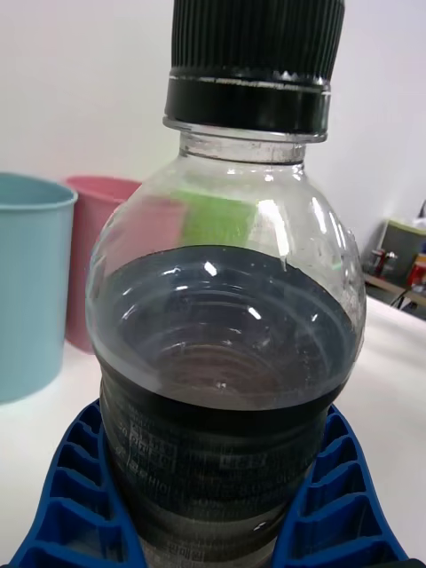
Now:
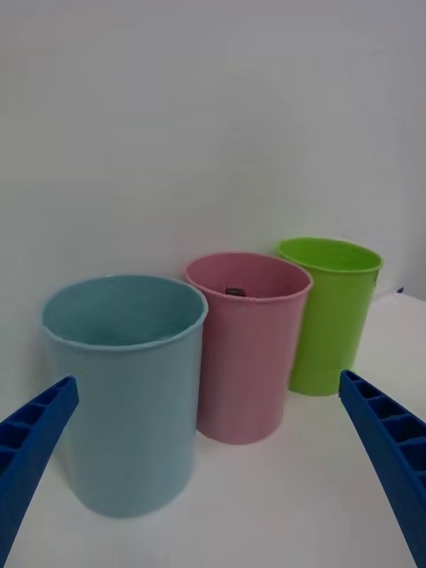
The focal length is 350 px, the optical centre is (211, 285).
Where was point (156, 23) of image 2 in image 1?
out of view
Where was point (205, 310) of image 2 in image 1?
[73, 199]
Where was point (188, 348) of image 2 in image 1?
[50, 227]
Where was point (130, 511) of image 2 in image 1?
out of view
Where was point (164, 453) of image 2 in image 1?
[22, 339]
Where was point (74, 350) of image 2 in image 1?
out of view
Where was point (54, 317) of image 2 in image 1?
out of view
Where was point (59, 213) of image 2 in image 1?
out of view
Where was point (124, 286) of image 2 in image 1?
out of view
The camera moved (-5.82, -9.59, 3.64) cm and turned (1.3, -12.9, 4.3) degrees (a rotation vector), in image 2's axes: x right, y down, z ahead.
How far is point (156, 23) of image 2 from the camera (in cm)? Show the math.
In image 1: out of view, so can't triangulate
Depth ≈ 37.6 cm
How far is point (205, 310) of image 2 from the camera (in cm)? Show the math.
In image 1: (73, 199)
Lens distortion: small
Corrected for the turn = (73, 199) rotated by (-1.3, 12.9, -4.3) degrees = (153, 219)
Parallax in y = 219 − 310 = -91 px
Pixels from centre = 219 − 285 = -66 px
Depth = (focal length × move down − pixels from centre × move ahead) ÷ parallax = (350 × (-9.59) − (-66) × 3.64) ÷ (-91) = (-3356.5 − (-240.24)) ÷ (-91) = -3116.26 ÷ (-91) = 34.2 cm
